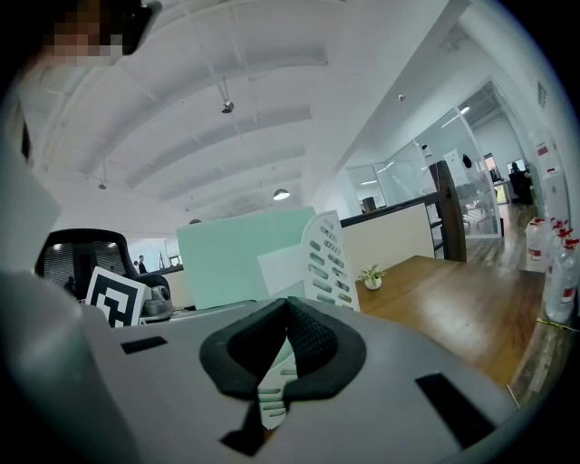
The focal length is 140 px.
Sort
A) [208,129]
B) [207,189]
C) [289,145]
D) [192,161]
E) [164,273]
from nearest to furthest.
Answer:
[164,273] < [208,129] < [192,161] < [289,145] < [207,189]

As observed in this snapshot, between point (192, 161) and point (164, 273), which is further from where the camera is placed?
point (192, 161)

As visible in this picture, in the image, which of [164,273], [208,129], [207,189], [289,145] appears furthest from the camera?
[207,189]

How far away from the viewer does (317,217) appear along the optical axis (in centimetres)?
23.6

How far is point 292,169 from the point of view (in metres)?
4.802

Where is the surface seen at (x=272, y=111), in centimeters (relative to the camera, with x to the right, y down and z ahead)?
(-37.0, -258.7, 245.1)

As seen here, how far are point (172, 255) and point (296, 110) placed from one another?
7.146 m

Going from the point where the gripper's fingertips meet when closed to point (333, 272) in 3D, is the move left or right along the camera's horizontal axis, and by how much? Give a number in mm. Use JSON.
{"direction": "right", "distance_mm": 83}

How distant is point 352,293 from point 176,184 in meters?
5.213

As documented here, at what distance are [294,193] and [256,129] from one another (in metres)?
4.060

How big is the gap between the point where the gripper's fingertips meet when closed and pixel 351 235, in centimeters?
59.5

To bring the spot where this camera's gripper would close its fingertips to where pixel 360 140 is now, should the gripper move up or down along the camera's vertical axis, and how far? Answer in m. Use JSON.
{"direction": "up", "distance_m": 1.450}

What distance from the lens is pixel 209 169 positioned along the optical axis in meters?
3.572

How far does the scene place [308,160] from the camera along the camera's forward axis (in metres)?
4.117

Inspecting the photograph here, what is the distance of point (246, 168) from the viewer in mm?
4129

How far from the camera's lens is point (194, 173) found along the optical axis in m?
3.479

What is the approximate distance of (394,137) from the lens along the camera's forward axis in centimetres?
238.3

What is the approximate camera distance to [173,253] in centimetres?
506.5

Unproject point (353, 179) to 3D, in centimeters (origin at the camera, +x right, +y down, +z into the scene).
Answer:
(179.5, -138.2, 347.6)

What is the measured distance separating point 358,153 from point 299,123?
163.4 cm

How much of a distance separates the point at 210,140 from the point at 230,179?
5.647 ft

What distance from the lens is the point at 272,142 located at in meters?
3.382

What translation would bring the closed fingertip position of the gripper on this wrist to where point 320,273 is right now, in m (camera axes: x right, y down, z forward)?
(0.057, 0.018, 0.106)

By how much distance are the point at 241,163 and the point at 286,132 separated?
1636mm

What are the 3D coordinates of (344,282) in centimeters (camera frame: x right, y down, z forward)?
(10.3, 9.8, 23.4)

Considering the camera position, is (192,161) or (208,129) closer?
(208,129)

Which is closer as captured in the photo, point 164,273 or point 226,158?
point 164,273
